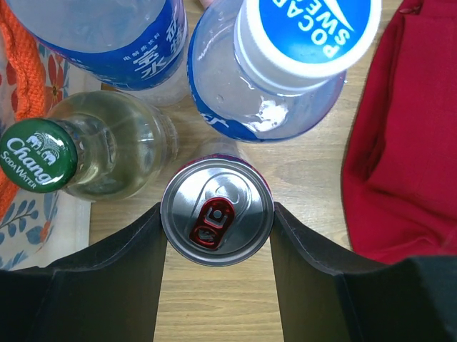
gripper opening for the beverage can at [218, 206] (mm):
51
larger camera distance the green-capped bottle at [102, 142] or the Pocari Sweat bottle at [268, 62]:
green-capped bottle
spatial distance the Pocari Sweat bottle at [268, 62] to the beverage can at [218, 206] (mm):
75
